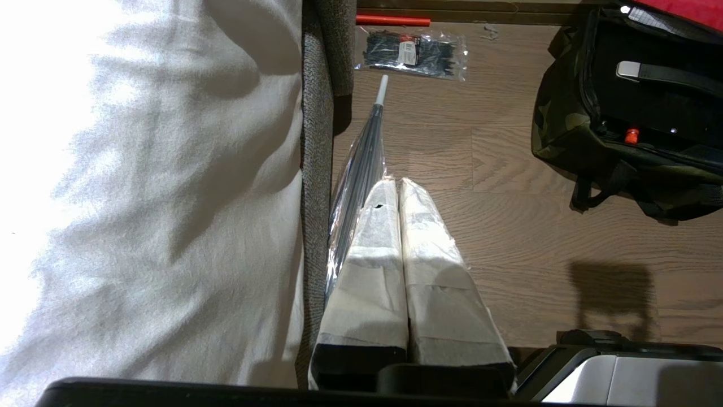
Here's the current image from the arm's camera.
Query: between the surface at (x=379, y=129) and the surface at (x=665, y=129) which is further from camera
Result: surface at (x=379, y=129)
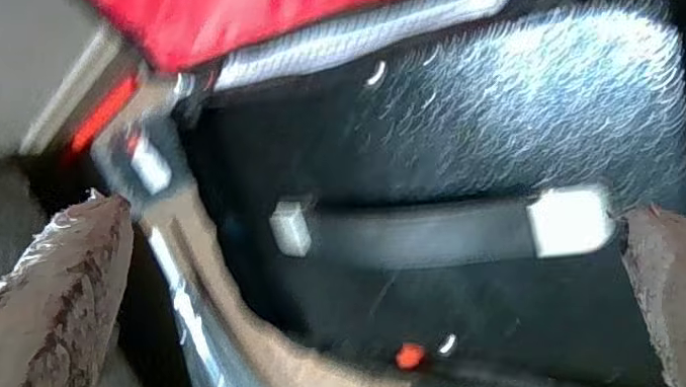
Query: between the surface at (x=247, y=89) and the surface at (x=338, y=26) which is further from camera
Result: surface at (x=247, y=89)
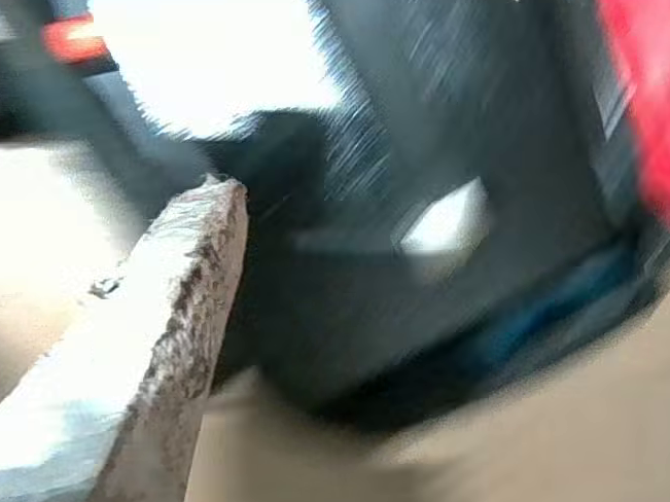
Query: between the surface at (x=565, y=291) and the surface at (x=362, y=21) which is further from camera
Result: surface at (x=565, y=291)
